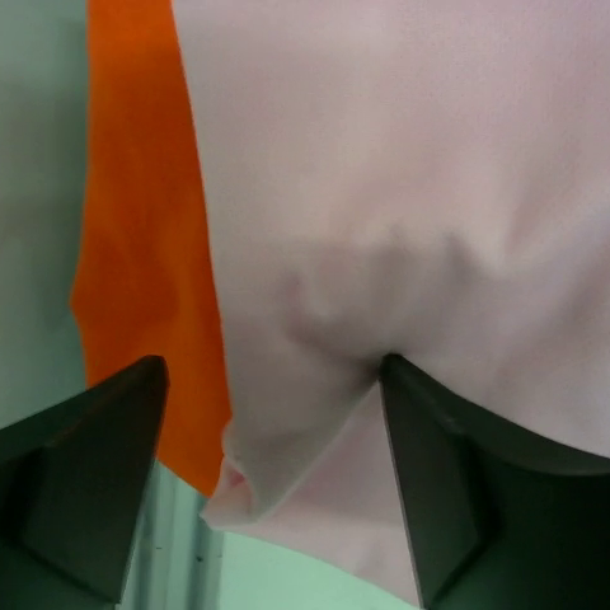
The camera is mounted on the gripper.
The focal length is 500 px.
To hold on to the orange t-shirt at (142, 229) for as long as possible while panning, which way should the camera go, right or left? left
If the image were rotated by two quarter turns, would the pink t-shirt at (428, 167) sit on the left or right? left
